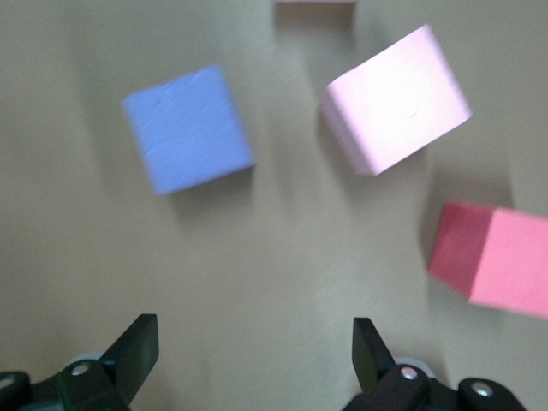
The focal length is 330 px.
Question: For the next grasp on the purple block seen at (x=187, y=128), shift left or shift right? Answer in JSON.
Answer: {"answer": "left"}

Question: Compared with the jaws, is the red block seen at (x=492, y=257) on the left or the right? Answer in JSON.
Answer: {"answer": "right"}

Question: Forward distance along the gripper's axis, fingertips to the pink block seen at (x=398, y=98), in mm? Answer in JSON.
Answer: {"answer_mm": 38}

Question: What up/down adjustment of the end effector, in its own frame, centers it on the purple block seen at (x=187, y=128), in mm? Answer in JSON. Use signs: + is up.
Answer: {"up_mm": 106}

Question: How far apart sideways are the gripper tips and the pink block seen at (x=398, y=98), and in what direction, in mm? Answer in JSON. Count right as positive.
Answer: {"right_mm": 81}

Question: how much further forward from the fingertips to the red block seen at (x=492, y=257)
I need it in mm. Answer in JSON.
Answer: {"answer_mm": 39}

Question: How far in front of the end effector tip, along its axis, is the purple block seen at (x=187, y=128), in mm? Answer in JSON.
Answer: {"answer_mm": 39}

